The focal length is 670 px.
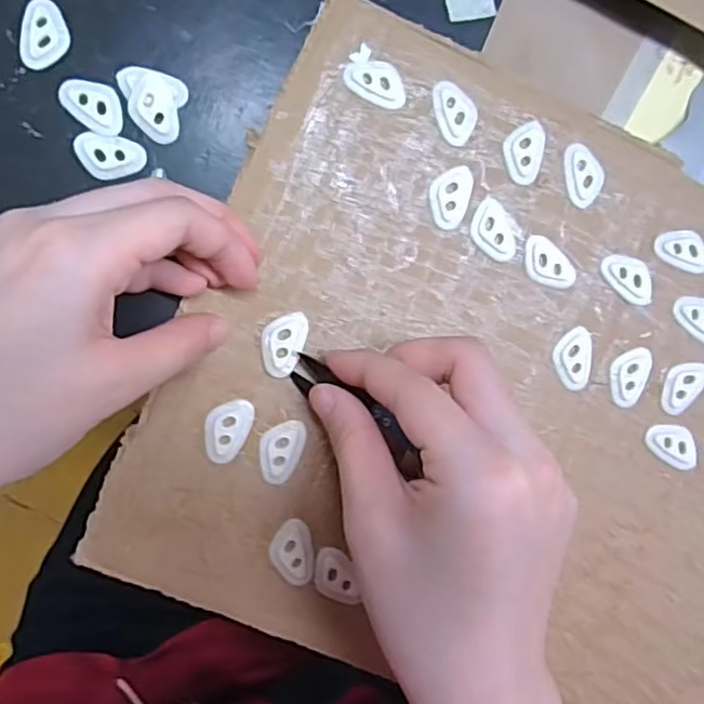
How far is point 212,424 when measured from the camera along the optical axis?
0.26 m

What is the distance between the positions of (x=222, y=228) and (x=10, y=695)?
334 millimetres

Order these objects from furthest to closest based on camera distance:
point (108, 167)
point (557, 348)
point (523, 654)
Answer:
point (557, 348) → point (108, 167) → point (523, 654)

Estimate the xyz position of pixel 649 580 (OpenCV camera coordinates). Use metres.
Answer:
(0.128, 0.098, 0.294)

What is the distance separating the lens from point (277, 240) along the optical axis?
263mm

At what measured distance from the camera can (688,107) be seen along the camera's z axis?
0.31m

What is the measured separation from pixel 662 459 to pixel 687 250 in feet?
0.29

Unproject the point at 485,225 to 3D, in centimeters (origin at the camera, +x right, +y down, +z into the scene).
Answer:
(5.4, -5.2, 27.0)

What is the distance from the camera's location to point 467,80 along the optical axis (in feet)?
0.88

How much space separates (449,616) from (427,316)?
4.48 inches

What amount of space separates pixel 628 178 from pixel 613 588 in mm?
174

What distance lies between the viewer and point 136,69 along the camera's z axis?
0.820ft

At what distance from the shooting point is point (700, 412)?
290mm

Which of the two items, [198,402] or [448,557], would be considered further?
[198,402]

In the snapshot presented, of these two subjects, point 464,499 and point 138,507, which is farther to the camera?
point 138,507

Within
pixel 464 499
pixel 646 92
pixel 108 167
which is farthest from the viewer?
pixel 646 92

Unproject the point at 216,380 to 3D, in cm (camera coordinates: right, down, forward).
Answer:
(-5.3, 1.1, 26.4)

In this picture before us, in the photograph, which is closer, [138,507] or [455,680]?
[455,680]

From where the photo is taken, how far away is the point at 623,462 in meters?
0.29

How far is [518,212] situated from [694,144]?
0.314 ft

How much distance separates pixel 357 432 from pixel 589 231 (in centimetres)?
13.0

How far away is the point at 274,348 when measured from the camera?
0.863ft

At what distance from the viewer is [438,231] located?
0.886 ft
